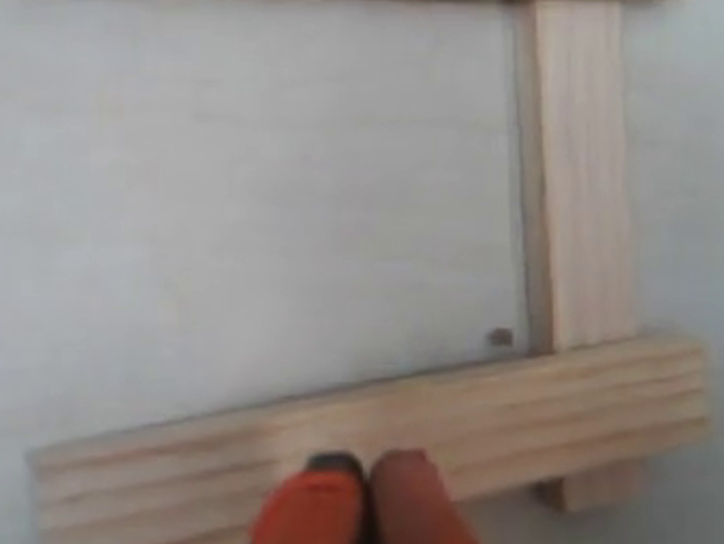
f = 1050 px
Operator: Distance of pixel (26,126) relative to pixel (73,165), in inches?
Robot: 0.3
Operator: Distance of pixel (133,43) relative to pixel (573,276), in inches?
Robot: 3.2
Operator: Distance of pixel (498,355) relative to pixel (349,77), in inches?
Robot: 2.0
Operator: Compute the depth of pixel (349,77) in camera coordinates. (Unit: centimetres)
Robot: 15.6
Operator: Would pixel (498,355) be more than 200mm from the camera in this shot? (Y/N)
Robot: N
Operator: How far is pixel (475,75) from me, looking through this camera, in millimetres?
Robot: 169
